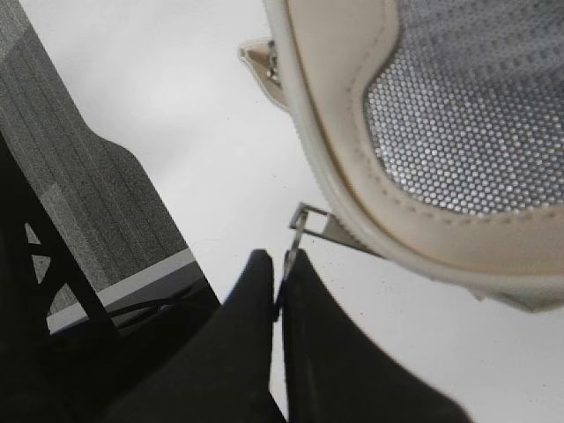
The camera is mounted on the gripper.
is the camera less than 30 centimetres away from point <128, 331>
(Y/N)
N

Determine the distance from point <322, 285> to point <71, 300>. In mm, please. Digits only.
491

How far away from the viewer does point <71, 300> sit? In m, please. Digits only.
0.50

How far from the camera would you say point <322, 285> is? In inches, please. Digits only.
4

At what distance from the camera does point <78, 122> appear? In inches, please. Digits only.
57

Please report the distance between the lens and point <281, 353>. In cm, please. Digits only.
26

